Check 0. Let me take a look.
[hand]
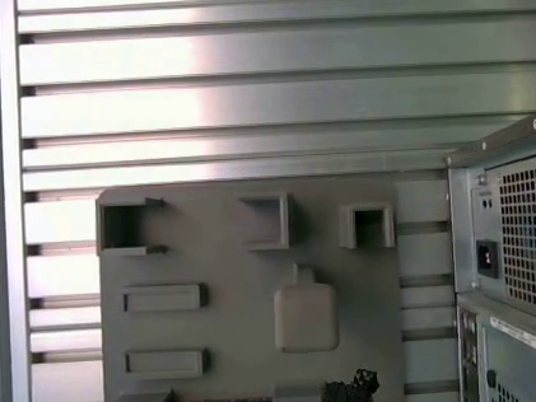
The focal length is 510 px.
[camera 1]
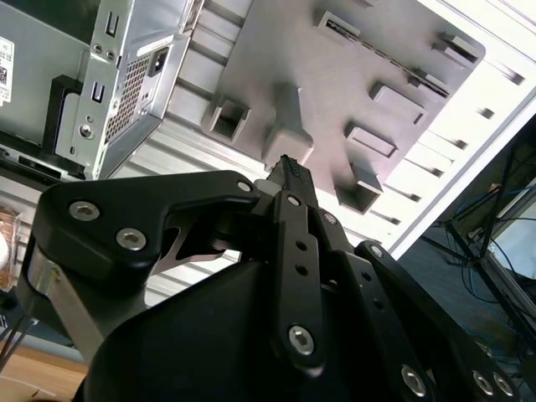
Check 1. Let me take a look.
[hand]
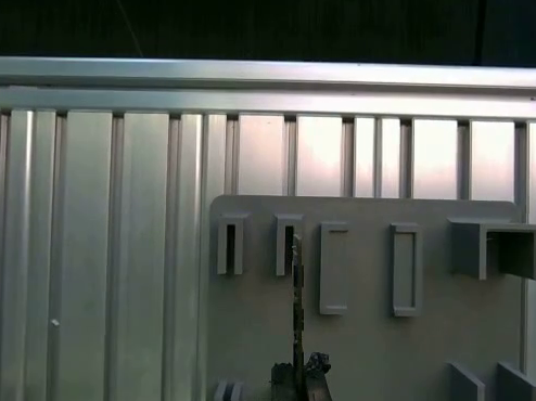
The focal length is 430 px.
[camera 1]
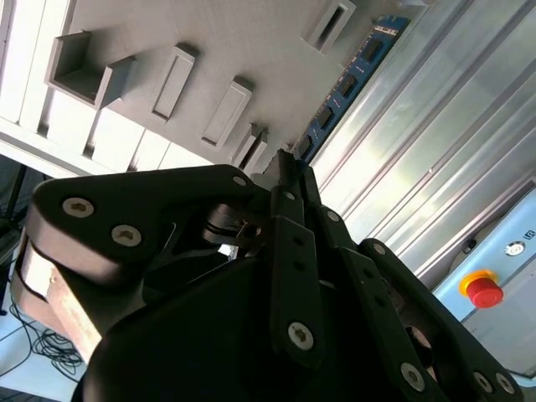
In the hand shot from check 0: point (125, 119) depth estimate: 15.4in
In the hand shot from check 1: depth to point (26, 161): 11.6in
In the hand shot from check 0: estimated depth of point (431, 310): 14.4in
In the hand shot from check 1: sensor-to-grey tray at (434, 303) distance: 11.2in
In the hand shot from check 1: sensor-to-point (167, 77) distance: 11.6in
